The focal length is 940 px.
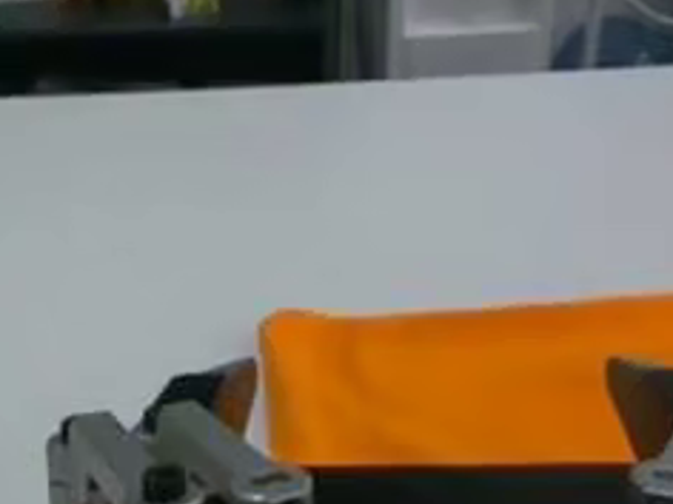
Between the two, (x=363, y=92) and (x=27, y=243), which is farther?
(x=363, y=92)

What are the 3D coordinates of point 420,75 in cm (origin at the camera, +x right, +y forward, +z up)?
(14.7, 159.8, 30.7)

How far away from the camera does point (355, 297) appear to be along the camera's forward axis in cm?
39.9

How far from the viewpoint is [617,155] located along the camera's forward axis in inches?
19.72

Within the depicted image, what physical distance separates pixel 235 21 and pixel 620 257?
1.274m

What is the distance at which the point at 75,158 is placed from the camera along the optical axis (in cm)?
49.8

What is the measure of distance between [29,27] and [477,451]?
4.692 ft

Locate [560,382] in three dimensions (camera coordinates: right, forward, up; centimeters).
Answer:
(8.5, 35.4, -4.9)

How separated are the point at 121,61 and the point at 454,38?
0.685m

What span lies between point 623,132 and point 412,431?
0.266 meters

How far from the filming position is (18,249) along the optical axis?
1.408 ft

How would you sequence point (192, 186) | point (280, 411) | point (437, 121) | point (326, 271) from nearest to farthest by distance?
point (280, 411)
point (326, 271)
point (192, 186)
point (437, 121)

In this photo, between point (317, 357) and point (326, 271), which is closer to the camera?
point (317, 357)

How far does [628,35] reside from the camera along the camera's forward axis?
181.6cm

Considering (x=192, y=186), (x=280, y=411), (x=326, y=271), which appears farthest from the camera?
(x=192, y=186)

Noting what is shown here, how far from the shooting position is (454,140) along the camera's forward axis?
1.684ft

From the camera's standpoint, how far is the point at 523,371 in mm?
360

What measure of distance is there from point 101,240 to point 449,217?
16.2 cm

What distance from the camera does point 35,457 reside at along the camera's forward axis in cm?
32.9

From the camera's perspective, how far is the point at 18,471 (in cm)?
32.5

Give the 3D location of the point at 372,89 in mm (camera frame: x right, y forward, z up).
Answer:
(22, 571, 100)

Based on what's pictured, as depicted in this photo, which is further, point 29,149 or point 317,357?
point 29,149

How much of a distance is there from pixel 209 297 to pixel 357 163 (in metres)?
0.130
